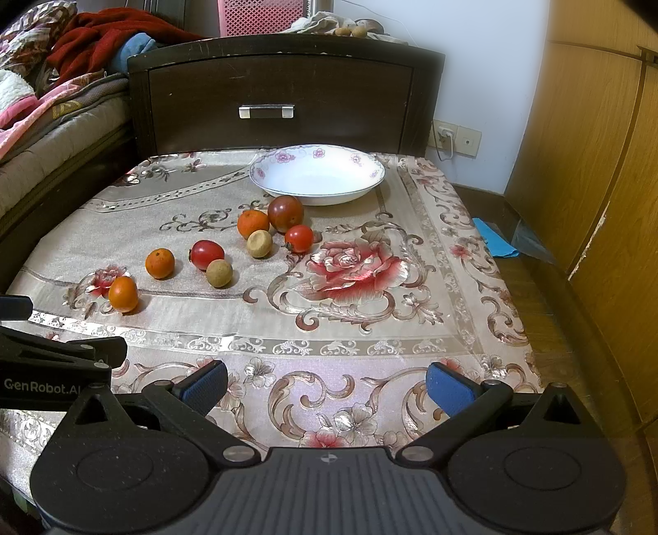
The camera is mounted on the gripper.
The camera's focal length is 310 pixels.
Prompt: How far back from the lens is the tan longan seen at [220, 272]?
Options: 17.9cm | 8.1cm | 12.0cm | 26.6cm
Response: 26.6cm

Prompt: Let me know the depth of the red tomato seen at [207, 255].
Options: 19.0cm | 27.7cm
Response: 27.7cm

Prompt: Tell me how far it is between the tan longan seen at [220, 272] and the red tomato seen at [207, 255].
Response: 2.8cm

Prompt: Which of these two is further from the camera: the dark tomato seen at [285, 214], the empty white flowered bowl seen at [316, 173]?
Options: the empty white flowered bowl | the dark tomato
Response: the empty white flowered bowl

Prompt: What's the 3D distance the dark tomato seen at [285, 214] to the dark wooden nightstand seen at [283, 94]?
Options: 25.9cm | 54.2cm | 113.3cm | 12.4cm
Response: 25.9cm

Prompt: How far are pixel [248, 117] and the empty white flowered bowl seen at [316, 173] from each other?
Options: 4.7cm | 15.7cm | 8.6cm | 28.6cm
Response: 15.7cm

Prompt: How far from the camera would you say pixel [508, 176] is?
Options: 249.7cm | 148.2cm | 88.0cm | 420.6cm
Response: 88.0cm

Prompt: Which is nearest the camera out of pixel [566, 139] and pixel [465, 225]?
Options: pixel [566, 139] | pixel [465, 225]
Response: pixel [465, 225]

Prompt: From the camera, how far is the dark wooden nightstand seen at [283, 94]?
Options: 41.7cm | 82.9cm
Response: 41.7cm

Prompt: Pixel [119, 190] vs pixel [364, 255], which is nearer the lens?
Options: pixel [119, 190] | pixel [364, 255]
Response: pixel [364, 255]

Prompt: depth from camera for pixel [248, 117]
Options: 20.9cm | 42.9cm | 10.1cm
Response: 42.9cm

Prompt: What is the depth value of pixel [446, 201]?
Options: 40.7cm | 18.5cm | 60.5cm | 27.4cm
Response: 40.7cm

